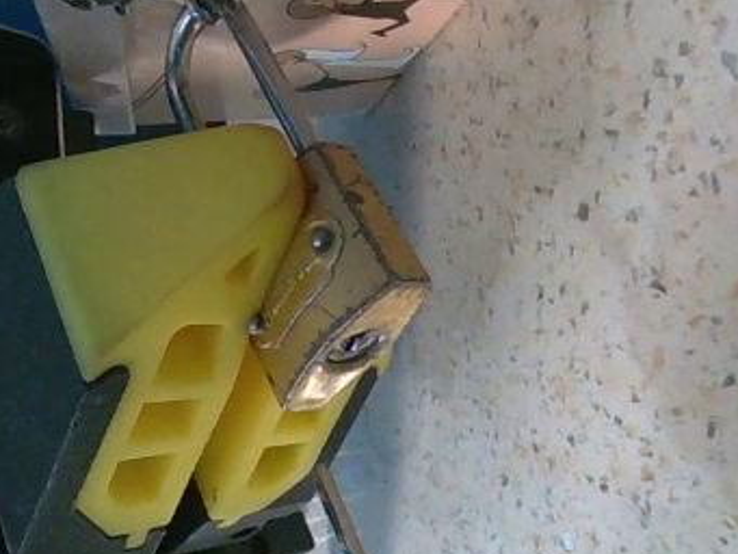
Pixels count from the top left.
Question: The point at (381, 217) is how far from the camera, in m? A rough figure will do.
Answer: I'd estimate 0.12 metres.

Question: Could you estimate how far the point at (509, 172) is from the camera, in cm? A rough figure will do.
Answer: It's about 17 centimetres away.

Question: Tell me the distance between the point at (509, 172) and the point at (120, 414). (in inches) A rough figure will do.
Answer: Estimated: 4 inches.

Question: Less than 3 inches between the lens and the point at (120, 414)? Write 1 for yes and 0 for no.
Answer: 0

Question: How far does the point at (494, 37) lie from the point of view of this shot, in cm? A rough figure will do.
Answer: It's 17 centimetres away.

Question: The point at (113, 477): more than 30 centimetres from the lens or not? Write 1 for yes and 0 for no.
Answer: 0

